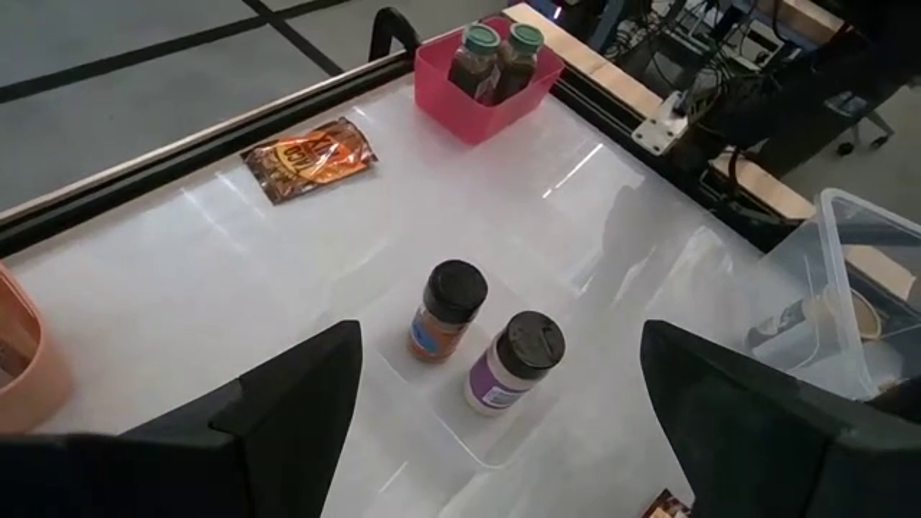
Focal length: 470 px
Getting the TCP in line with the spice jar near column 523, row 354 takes 1 inch to the right and 4 inches down.
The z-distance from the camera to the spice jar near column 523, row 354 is 13 inches.
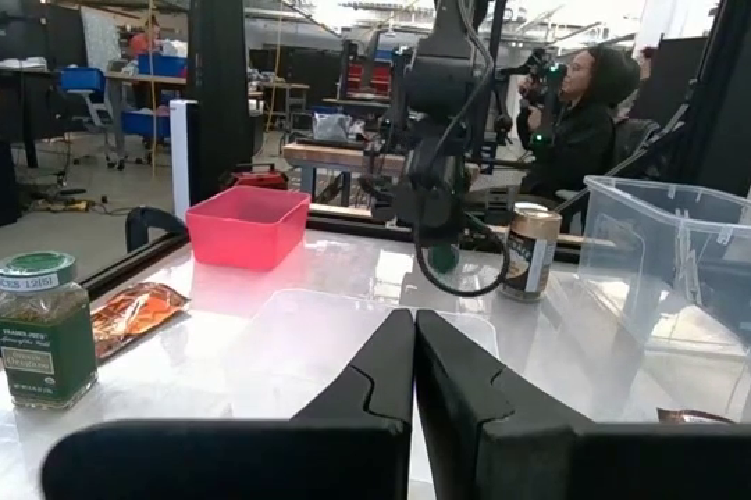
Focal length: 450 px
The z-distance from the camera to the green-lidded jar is 12 inches.
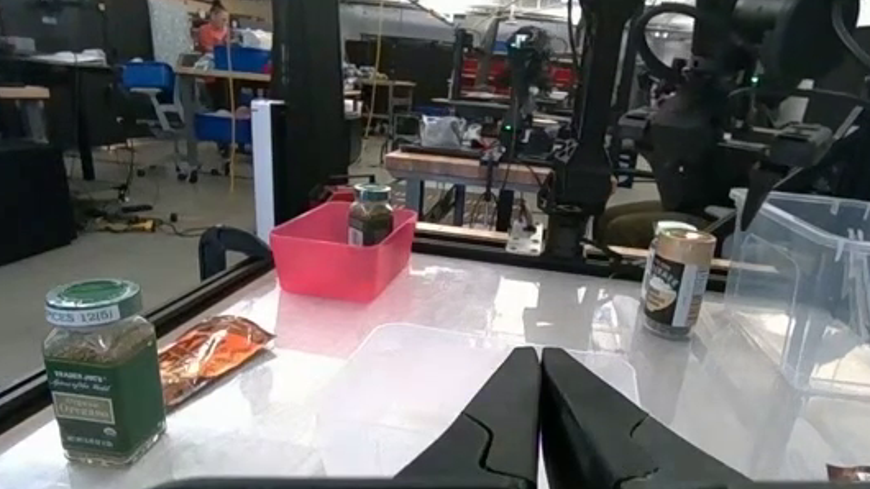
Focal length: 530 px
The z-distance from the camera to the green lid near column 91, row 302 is 11 inches.
